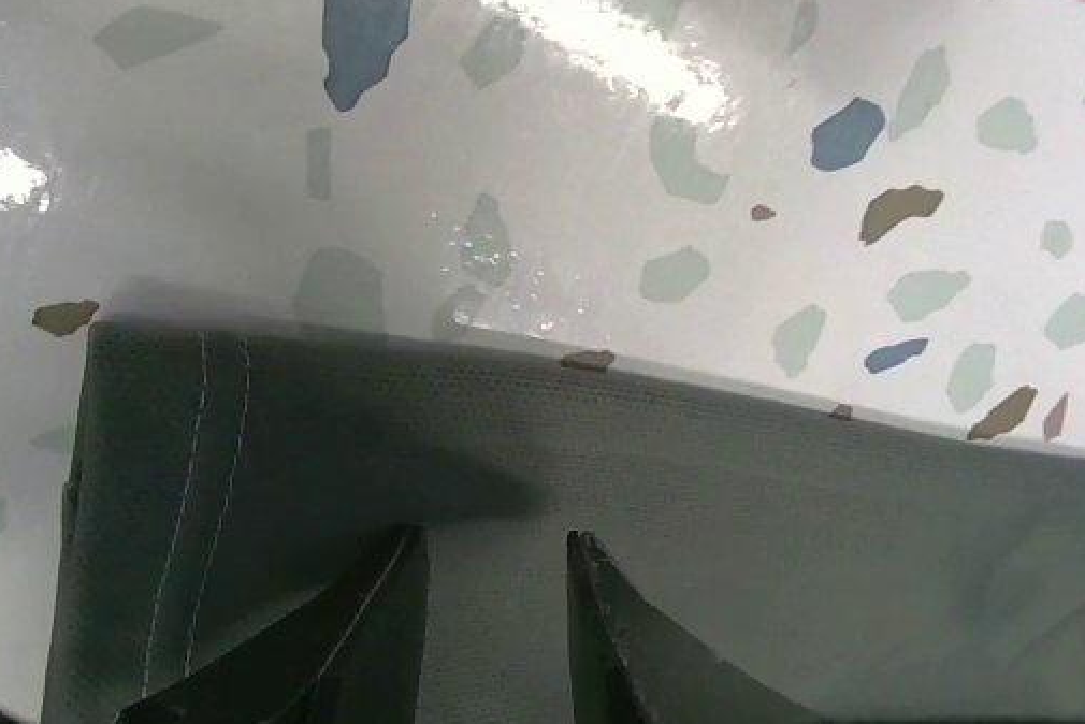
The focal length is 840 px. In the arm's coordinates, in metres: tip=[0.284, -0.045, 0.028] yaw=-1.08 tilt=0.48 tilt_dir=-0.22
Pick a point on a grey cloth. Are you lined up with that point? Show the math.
Grey cloth: pixel (877, 570)
Going straight down, the gripper lands at: (474, 504)
Offset right in the picture ≈ 0.107 m
Offset up in the picture ≈ -0.045 m
Picture right, in the arm's axes = (cos(yaw), sin(yaw)) = (cos(-1.08), sin(-1.08)) = (0.471, -0.882)
Picture up, in the arm's axes = (-sin(yaw), cos(yaw)) = (0.882, 0.471)
Move = offset right × picture right + offset up × picture up = 0.107 × (0.471, -0.882) + (-0.045) × (0.882, 0.471) = (0.011, -0.116) m
New position = tip + move = (0.284, -0.045) + (0.011, -0.116) = (0.295, -0.161) m
Length of the move = √(0.011² + (-0.116)²) = 0.117 m
Lined up (within 0.02 m)? 0.117 ≥ 0.02, so no
